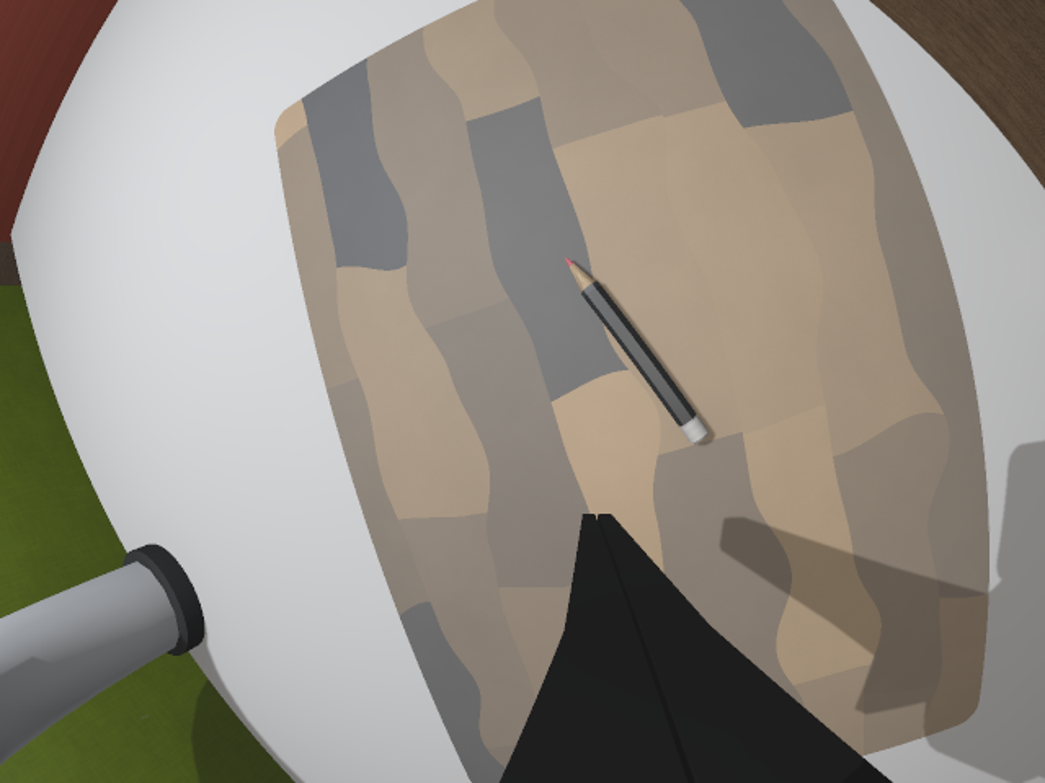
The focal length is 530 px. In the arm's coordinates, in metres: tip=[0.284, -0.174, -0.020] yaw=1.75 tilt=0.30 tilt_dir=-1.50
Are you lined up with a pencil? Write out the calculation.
Pencil: pixel (640, 356)
Spot straight below the gripper: (629, 466)
Gap right in the image ≈ 0.003 m
Gap up in the image ≈ 0.045 m
Image right, in the arm's axes = (cos(yaw), sin(yaw)) = (cos(1.75), sin(1.75)) = (-0.178, 0.984)
Image up, in the arm's axes = (-sin(yaw), cos(yaw)) = (-0.984, -0.178)
Move = gap right * image right + gap up * image up = 0.003 * (-0.178, 0.984) + 0.045 * (-0.984, -0.178) = (-0.045, -0.005) m
Goal = tip + move = (0.284, -0.174) + (-0.045, -0.005) = (0.239, -0.179) m
Length of the move = sqrt((-0.045)^2 + (-0.005)^2) = 0.045 m
Lined up (within 0.02 m)? 0.045 >= 0.02, so no
